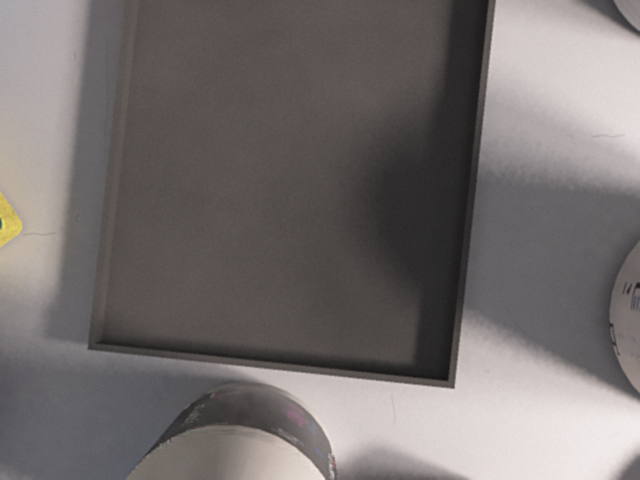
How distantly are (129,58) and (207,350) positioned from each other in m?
0.100

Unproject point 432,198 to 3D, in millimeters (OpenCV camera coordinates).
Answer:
(38, -14, 427)

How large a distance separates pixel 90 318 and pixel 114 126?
0.217 ft

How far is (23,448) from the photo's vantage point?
428mm

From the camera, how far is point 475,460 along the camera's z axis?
0.429 m

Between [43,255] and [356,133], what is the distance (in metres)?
0.113

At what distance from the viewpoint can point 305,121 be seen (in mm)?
427

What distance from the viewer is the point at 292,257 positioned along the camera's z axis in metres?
0.426

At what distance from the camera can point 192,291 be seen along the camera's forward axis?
42.6 centimetres

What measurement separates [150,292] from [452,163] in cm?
11.0

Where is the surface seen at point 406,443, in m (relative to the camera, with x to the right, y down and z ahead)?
(0.029, 0.069, 0.429)

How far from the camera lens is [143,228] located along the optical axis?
426mm

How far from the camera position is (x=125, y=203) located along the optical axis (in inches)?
16.78

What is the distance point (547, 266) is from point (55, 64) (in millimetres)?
179

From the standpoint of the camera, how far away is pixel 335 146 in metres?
0.427

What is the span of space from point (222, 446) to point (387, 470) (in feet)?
0.455

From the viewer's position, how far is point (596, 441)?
1.409ft

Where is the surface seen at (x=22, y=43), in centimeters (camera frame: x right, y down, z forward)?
(-10.0, -6.6, 43.0)
